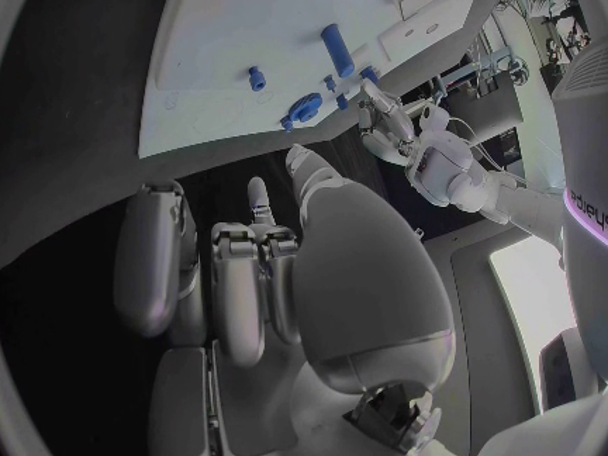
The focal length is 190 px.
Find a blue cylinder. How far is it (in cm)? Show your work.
Location: (338, 51)
Edges: (327, 27), (348, 75)
Span in pixels = sqrt((348 - 327)**2 + (75 - 27)**2) = 52 px
True span ~ 3.9 cm
Distance from the camera = focal length * true span / span in pixels = 190 * 3.9 / 52 = 14.2 cm
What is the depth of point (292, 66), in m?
0.17
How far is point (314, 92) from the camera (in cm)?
28.3
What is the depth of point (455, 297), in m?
1.61
